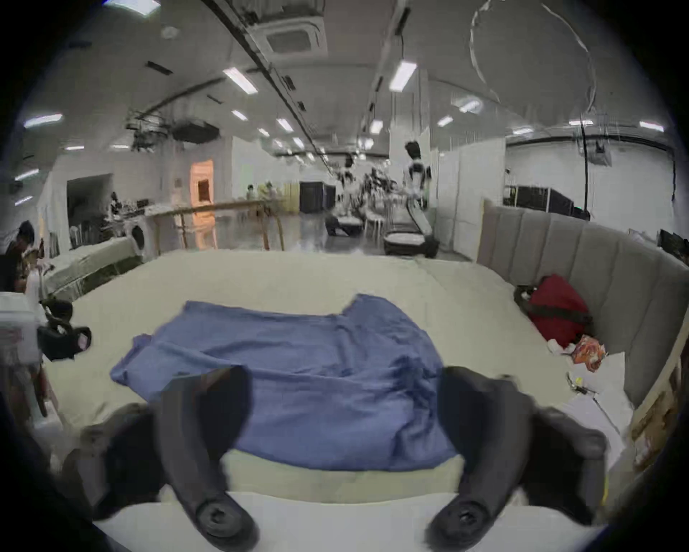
**Question:** Is the point at (384, 368) less than 0.1 m from the camera? Format: JSON
**Answer:** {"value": false}

**Question:** How much farther than the point at (210, 317) is the point at (444, 224) from the camera? (Unit: m) Format: JSON
**Answer:** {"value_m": 2.83}

**Question:** As seen in the photo, which lies farther from the camera: the point at (298, 210) or the point at (344, 418)? Format: JSON
**Answer:** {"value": "point at (298, 210)"}

**Question:** Say the depth of the point at (184, 173). (Unit: m) Format: JSON
**Answer:** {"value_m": 5.40}

**Question:** Checking: how far is the point at (398, 251) from my camera right now? (Unit: m) Format: JSON
**Answer:** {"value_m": 2.40}

**Question:** Distance of the point at (210, 317) relative to the point at (384, 368)? (Unit: m) Format: JSON
**Answer:** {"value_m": 0.43}

**Question:** Checking: how far is the point at (444, 224) from the point at (184, 173)? (Unit: m) Format: JSON
**Answer:** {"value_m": 8.56}

